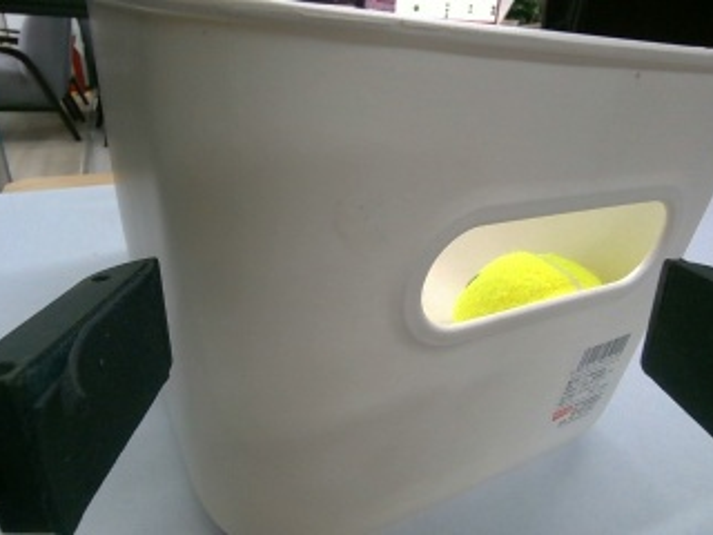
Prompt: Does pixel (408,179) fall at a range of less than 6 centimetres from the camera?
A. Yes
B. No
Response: B

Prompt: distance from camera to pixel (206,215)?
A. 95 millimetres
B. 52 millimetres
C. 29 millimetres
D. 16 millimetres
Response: A

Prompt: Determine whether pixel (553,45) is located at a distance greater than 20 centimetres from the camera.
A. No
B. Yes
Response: A

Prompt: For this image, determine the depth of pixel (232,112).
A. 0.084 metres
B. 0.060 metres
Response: A

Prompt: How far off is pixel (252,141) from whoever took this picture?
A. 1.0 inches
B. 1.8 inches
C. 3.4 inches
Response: C

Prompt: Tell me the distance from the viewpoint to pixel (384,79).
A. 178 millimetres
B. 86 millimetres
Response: B

